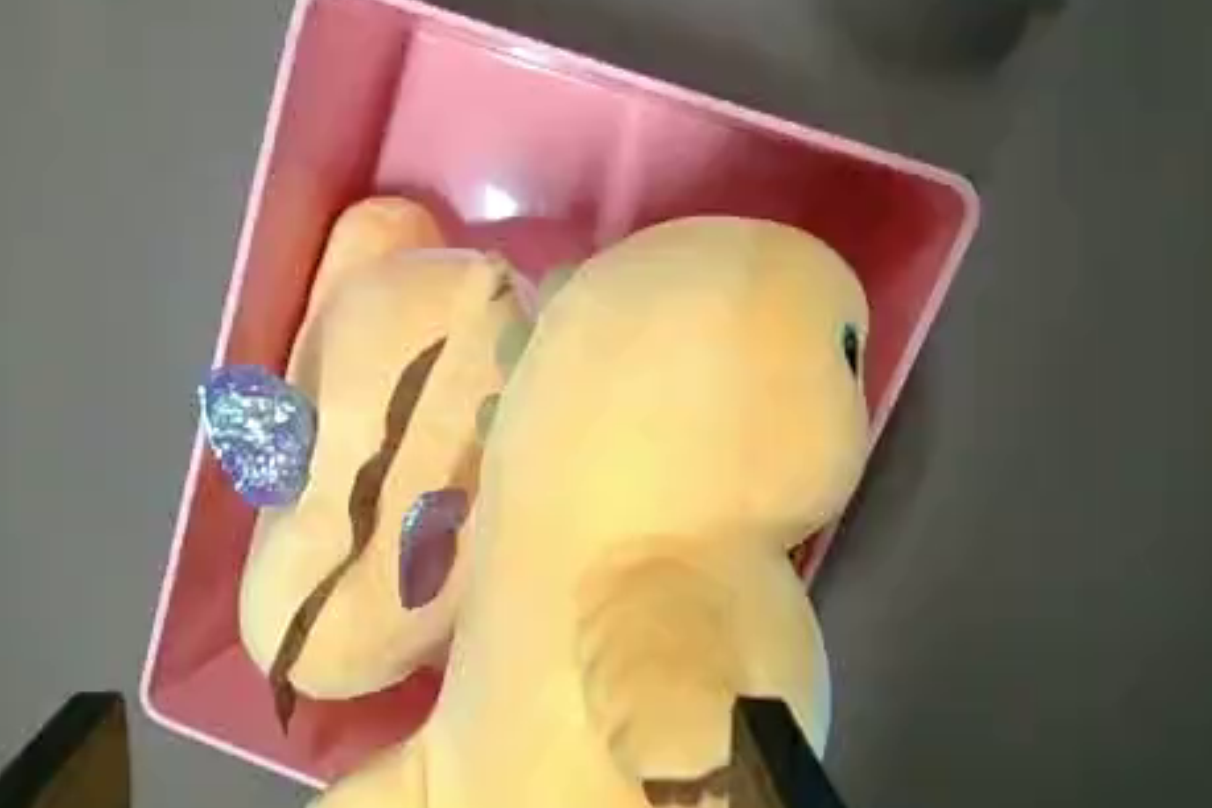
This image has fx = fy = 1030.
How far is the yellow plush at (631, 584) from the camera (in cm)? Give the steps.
Actual size ~ 12.2 cm
Endpoints: (474, 511), (824, 674)
Apparent size = sqrt((824 - 474)**2 + (674 - 511)**2) = 386 px
Distance from the camera = focal length * actual size / apparent size = 1030 * 12.2 / 386 = 32.6 cm
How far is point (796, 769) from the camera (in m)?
0.117
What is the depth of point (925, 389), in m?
0.448
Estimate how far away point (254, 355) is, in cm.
42.2
